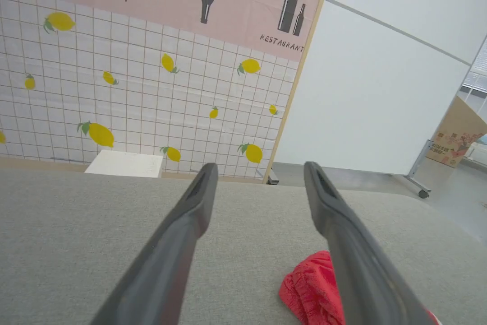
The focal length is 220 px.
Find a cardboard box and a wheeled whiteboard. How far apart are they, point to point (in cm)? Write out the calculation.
Cardboard box: pixel (463, 127), depth ~ 230.8 cm
Wheeled whiteboard: pixel (379, 81), depth ~ 112.6 cm
Difference across the image ~ 165.3 cm
Depth difference = 230.8 - 112.6 = 118.2 cm
Total distance = sqrt(difference across the image**2 + depth difference**2) = sqrt(165.3**2 + 118.2**2) = 203.2 cm
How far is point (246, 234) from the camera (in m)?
0.322
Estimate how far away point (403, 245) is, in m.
0.386
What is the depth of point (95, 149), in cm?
81.3
